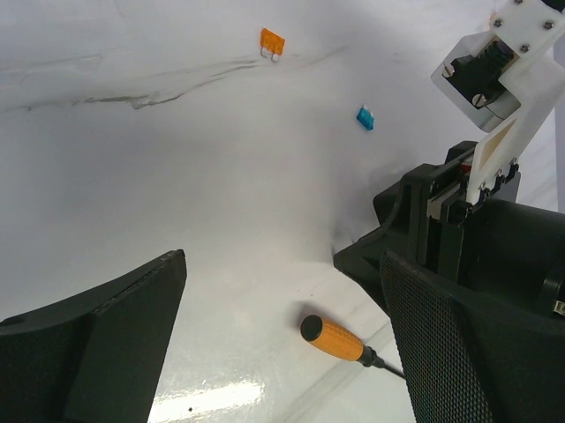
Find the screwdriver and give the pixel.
(335, 338)
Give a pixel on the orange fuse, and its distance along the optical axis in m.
(272, 42), 0.249m
